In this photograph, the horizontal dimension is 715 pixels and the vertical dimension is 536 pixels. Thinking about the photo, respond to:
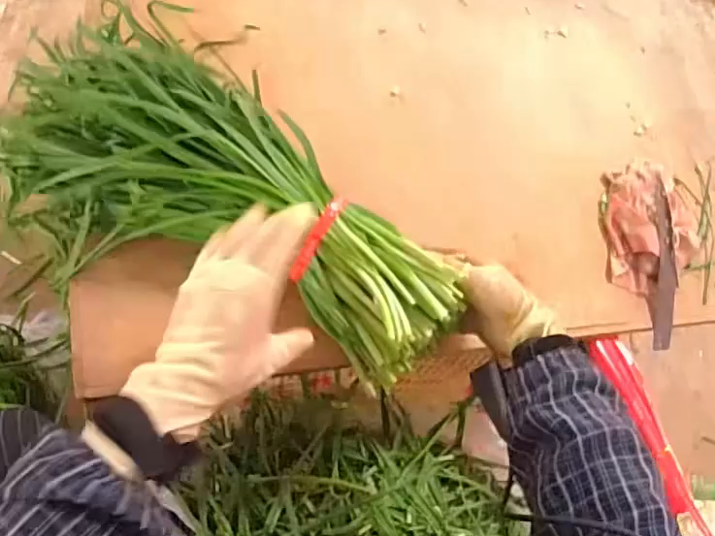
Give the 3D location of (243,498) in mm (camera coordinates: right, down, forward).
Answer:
(-130, 262, 635)

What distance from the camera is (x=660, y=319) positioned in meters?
0.661

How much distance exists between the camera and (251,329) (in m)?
0.384

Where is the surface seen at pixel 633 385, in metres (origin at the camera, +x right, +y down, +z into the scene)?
(0.324, 0.125, 0.632)

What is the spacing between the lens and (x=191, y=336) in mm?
371

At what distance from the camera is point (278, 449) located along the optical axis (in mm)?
677

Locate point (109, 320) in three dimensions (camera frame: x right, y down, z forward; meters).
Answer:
(-0.228, 0.042, 0.516)

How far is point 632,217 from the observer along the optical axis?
685 millimetres

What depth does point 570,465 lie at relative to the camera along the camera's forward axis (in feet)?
1.236

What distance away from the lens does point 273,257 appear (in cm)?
40.4

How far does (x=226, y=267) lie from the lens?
40.0 centimetres

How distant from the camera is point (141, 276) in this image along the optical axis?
538 mm
